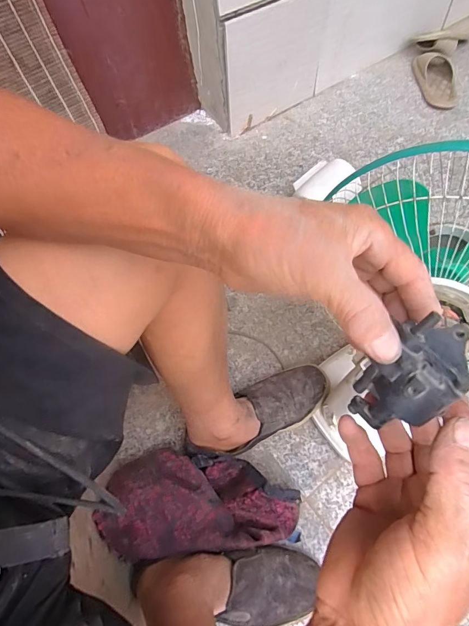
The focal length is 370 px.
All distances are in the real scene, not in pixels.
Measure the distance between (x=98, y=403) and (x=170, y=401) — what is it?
33.6cm

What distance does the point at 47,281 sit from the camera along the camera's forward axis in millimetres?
305

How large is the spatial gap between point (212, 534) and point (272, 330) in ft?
1.181

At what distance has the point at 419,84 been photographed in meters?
1.004

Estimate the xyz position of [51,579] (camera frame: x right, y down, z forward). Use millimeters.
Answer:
(-155, 230, 343)

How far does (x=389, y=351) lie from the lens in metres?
0.177

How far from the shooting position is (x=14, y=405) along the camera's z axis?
327 millimetres

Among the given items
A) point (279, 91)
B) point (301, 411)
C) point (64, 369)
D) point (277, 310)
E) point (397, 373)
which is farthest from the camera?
point (279, 91)

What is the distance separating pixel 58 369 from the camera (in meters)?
0.328

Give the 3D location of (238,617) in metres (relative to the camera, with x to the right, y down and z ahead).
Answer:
(0.008, 0.399, 0.493)

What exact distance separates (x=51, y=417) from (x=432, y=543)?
0.301 meters

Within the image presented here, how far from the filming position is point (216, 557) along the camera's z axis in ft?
1.641

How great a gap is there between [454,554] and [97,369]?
28.9 centimetres

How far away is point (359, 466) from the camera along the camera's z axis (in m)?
0.234

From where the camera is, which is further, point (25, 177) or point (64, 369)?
point (64, 369)

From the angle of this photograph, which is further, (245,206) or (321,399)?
(321,399)

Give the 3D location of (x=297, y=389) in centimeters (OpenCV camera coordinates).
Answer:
(10.7, 12.6, 60.6)

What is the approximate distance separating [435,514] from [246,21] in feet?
3.045

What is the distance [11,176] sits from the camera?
23.3 centimetres

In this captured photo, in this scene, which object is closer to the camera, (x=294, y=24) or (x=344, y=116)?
(x=294, y=24)

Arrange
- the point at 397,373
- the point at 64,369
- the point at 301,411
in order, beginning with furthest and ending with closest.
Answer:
the point at 301,411, the point at 64,369, the point at 397,373

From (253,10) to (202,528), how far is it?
945mm

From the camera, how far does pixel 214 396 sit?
49.8cm
